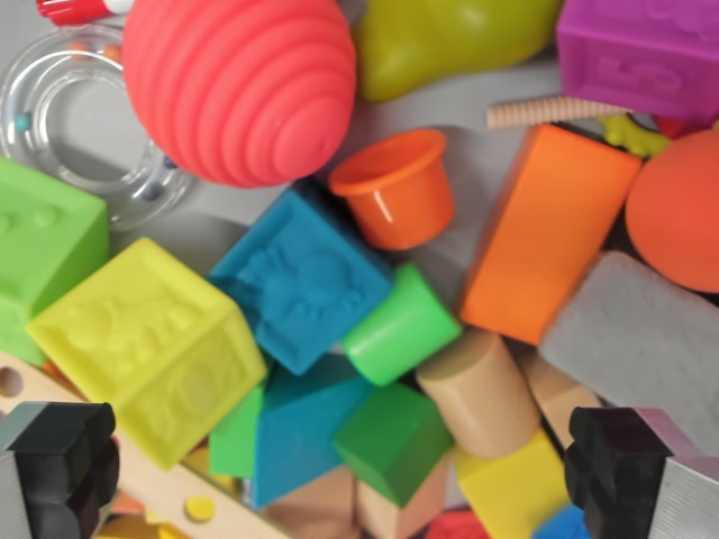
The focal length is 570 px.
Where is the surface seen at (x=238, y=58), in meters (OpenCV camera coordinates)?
(-0.038, -0.063, 0.171)

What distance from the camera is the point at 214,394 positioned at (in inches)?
8.72

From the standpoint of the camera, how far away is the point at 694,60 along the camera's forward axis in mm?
177

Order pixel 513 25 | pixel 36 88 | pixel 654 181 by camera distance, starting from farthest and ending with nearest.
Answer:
pixel 36 88 → pixel 654 181 → pixel 513 25

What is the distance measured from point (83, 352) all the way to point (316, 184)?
4.27 inches

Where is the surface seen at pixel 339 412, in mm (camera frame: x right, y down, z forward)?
(-13, 65, 263)

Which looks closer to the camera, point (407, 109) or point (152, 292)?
point (152, 292)

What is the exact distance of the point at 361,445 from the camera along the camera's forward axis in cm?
25.2

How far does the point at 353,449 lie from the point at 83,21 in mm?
212

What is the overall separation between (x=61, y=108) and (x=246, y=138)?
117 millimetres

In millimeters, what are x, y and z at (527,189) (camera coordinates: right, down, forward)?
(67, -34, 238)

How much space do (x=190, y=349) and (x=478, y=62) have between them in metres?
0.143

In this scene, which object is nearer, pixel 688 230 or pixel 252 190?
pixel 688 230

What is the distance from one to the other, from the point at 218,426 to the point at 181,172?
11.0cm

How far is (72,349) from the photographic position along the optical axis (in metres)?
0.198

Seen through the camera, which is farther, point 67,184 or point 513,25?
point 67,184

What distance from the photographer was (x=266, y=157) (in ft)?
0.617

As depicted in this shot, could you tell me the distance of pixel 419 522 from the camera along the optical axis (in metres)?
0.296

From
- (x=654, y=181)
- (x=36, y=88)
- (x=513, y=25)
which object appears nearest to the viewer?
(x=513, y=25)

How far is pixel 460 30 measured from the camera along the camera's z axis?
0.192 m

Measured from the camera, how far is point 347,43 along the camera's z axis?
0.194 m

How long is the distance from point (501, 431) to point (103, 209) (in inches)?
7.46

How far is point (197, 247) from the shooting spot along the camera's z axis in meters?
0.266
